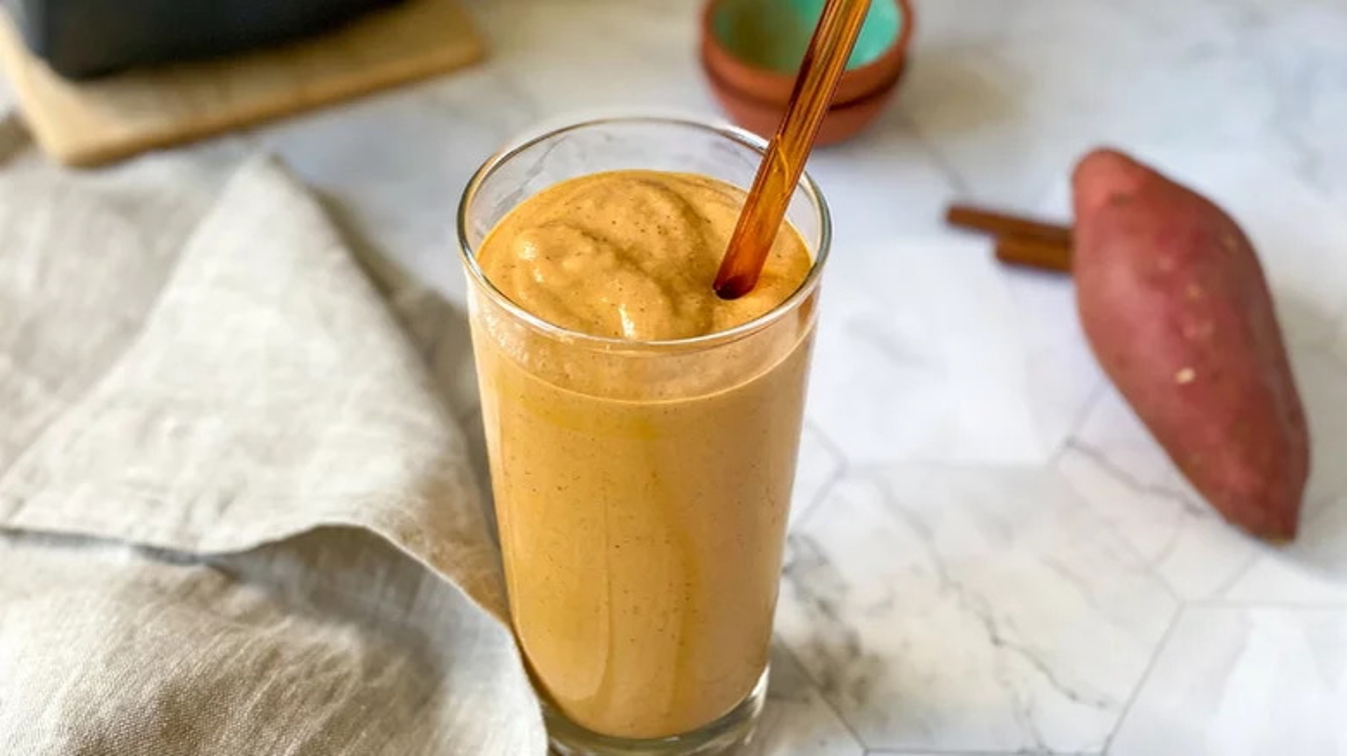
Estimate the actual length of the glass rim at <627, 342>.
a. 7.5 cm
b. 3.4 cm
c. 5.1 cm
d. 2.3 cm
a
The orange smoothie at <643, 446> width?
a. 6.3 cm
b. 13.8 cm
a
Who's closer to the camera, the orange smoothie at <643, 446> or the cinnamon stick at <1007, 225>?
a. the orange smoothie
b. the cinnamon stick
a
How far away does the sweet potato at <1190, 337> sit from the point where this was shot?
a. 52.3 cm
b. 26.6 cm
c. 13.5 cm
a
